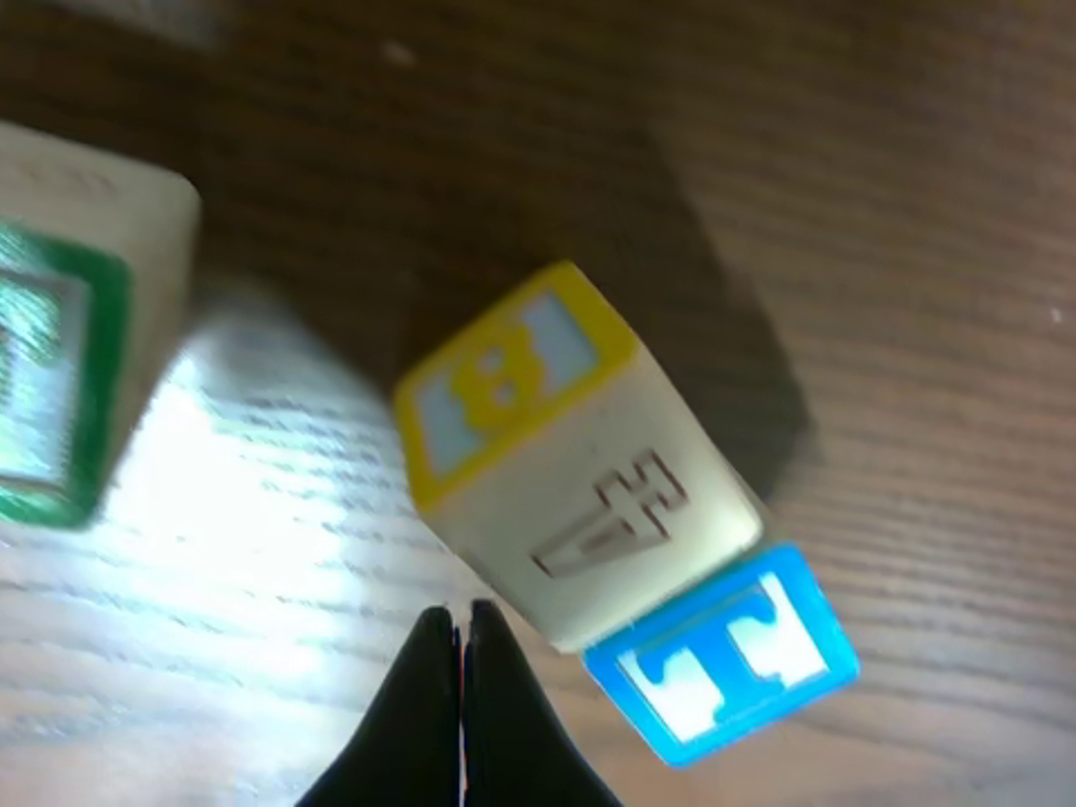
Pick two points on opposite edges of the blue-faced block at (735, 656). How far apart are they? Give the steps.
True span ≈ 3.0 cm
Edges: (627, 717), (828, 604)
Span in the image = √((828 − 627)² + (717 − 604)²) = 231 px
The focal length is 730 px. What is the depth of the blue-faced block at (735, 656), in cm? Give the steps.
Distance from the camera = focal length × true span / span in the image = 730 × 3.0 / 231 = 9.5 cm
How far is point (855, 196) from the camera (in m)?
0.099
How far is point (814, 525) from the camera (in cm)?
12.7
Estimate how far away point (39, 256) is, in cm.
6.0
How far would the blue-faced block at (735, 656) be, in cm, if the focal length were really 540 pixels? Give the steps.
Distance from the camera = focal length × true span / span in the image = 540 × 3.0 / 231 = 7.0 cm
